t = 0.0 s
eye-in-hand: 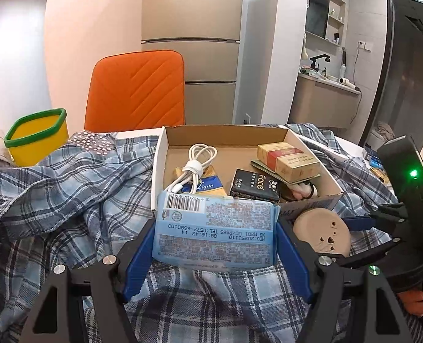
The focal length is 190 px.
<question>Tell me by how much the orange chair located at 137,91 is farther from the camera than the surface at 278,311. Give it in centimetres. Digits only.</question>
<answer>39</answer>
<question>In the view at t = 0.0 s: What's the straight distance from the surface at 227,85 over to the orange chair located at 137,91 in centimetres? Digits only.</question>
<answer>61</answer>
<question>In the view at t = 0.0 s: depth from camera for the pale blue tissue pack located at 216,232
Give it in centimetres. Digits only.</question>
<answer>10</answer>
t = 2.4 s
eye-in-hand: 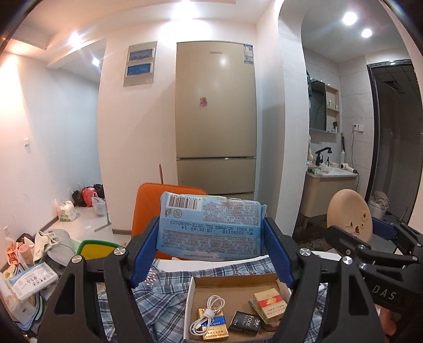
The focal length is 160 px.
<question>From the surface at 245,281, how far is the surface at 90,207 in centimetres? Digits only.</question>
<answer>281</answer>
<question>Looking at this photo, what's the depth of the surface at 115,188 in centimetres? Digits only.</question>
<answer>152</answer>
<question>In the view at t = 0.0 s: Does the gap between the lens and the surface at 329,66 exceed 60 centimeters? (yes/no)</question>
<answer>Yes.</answer>
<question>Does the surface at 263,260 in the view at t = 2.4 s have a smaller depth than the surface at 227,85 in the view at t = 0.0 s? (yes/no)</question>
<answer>Yes.</answer>
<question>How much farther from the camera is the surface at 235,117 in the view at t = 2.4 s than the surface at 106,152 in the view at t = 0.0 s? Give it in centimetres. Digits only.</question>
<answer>65</answer>
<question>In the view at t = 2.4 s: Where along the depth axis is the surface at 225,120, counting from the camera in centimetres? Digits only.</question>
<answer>96</answer>
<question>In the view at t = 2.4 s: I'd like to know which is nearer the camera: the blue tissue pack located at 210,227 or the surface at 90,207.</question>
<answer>blue tissue pack located at 210,227</answer>
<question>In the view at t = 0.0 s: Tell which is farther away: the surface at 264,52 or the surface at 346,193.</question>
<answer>surface at 264,52</answer>
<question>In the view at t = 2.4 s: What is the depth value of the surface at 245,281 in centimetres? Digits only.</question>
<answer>35</answer>
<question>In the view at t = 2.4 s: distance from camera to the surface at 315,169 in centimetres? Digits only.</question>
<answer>117</answer>
